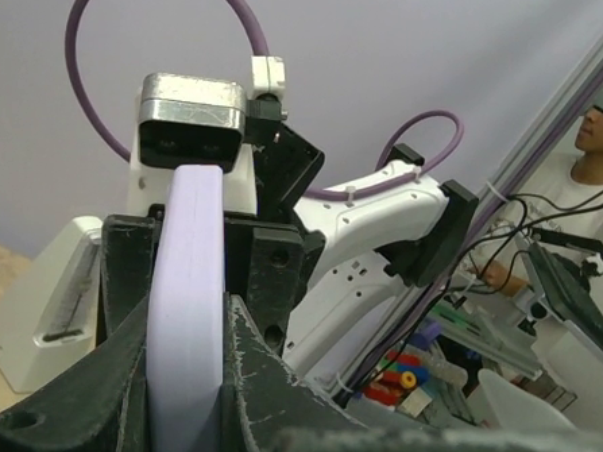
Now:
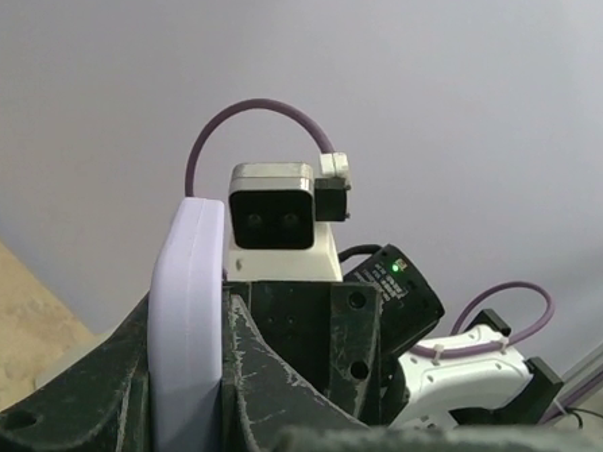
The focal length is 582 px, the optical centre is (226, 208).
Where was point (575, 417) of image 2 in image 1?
[518, 202]
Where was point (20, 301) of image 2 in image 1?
out of view
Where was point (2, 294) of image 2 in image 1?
out of view
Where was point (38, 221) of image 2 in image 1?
out of view
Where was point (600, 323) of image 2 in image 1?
[528, 102]
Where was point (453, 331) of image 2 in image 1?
[384, 153]
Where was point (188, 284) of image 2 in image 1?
moved
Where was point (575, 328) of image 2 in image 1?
[504, 115]
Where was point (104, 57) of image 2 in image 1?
out of view
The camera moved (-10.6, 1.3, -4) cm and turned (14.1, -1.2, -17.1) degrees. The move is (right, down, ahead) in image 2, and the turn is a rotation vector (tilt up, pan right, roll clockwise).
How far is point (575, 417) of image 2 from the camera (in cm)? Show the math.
Same point in image 1: (518, 202)
Lens distortion: small
Corrected for the turn = (518, 202) rotated by (-14.1, 1.2, 17.1) degrees = (514, 441)
Disparity in x = 514 - 575 = -61 px
Pixels from centre = 514 - 226 = 288 px
Depth = (focal length * move right - pixels from centre * move ahead) / disparity = (582 * (-10.6) - 288 * (-4)) / (-61) = (-6169.2 - (-1152)) / (-61) = -5017.2 / (-61) = 82.2 cm
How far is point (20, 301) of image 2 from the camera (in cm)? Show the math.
Same point in image 1: out of view, so can't triangulate
Depth: about 78.6 cm
